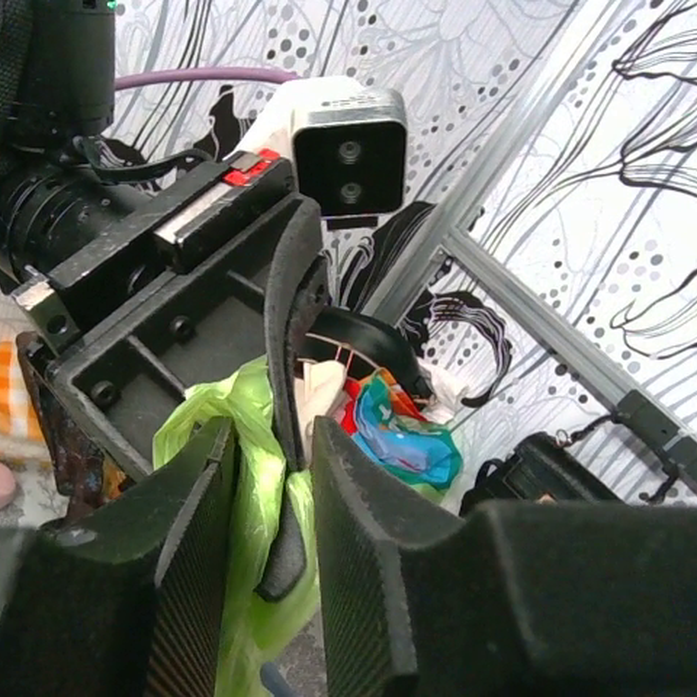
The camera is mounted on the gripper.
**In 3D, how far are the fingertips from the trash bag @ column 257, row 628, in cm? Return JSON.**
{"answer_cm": 5.0}

